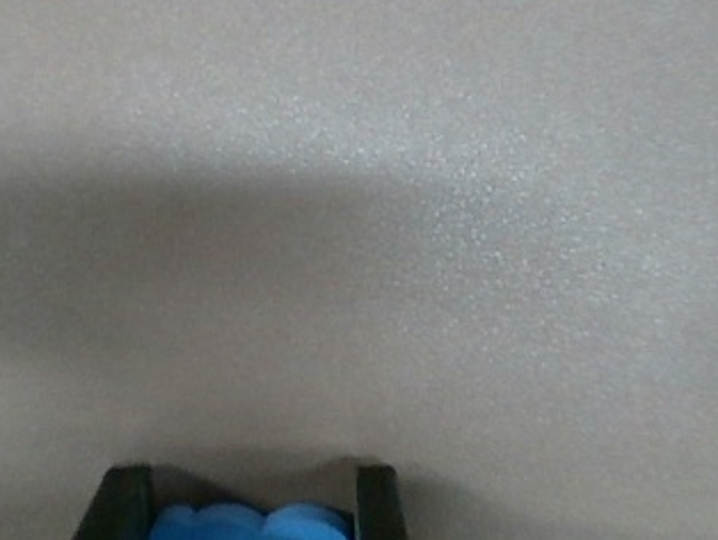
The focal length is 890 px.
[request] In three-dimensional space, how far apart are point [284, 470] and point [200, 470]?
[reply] 0.6 in
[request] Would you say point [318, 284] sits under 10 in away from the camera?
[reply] yes
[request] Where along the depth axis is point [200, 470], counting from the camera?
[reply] 6.2 in
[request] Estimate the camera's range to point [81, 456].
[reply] 6.1 in
